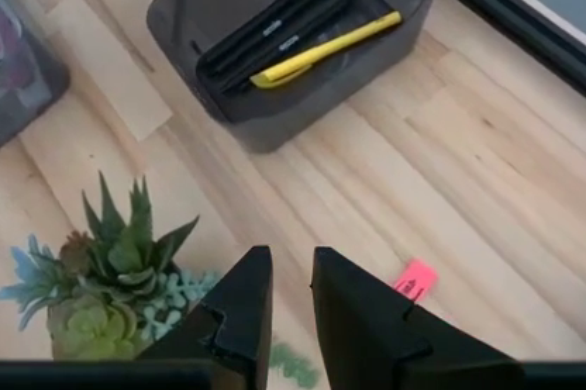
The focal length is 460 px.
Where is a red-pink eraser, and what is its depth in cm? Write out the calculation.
Location: (414, 276)
Edge pixels: (401, 271), (430, 291)
Apparent span = √((430 − 401)² + (291 − 271)²) = 35 px
Physical span ≈ 2.4 cm
Depth = focal length × physical span / apparent span = 460 × 2.4 / 35 = 31.5 cm
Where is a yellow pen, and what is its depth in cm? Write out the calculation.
Location: (330, 48)
Edge pixels: (255, 86), (399, 14)
Apparent span = √((399 − 255)² + (86 − 14)²) = 161 px
Physical span ≈ 13.7 cm
Depth = focal length × physical span / apparent span = 460 × 13.7 / 161 = 39.1 cm
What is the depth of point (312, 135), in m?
0.39
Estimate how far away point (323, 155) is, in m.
0.38
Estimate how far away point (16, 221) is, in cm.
42.9
